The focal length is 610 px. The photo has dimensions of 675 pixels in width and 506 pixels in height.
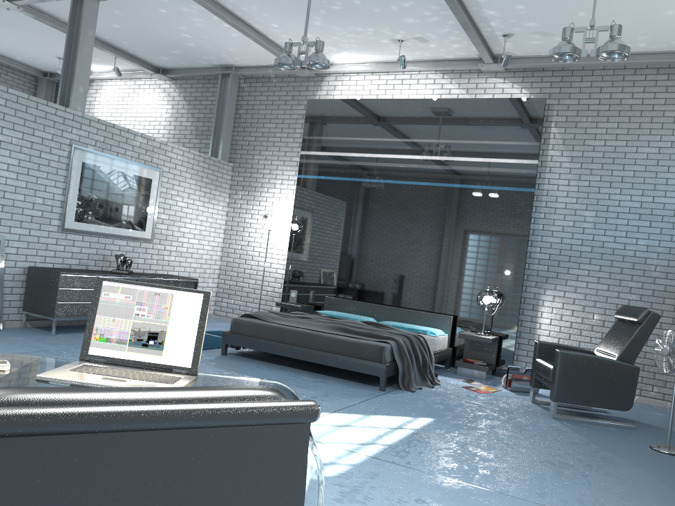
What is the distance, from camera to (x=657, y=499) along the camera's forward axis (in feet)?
11.9

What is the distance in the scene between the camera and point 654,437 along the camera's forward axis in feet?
17.4

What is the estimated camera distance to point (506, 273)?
763 centimetres

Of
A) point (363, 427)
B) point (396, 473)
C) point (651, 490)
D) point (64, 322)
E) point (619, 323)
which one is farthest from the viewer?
point (64, 322)

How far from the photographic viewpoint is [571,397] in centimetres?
551

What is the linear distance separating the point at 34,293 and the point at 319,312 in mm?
3363

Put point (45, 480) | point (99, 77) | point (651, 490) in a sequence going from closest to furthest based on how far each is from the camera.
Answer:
point (45, 480) → point (651, 490) → point (99, 77)

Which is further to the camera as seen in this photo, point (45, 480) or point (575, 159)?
point (575, 159)

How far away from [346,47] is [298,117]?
1537 millimetres

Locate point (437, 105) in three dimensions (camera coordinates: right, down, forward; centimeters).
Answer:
(134, -196, 818)

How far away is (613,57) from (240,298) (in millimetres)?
6299

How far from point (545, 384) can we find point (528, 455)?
5.72 ft

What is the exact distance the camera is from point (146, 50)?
30.8ft

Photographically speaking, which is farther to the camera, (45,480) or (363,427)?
(363,427)

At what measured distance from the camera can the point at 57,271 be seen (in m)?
6.46

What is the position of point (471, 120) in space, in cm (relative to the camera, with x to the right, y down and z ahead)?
(174, -172, 796)

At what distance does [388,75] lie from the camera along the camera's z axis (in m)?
8.69

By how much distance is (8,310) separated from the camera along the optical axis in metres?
6.58

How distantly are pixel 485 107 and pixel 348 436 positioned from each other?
17.2 ft

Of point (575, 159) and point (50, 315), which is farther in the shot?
point (575, 159)

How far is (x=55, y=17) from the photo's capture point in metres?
8.43

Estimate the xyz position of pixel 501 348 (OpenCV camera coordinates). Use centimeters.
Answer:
(203, 118, 759)

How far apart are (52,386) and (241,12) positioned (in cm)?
661
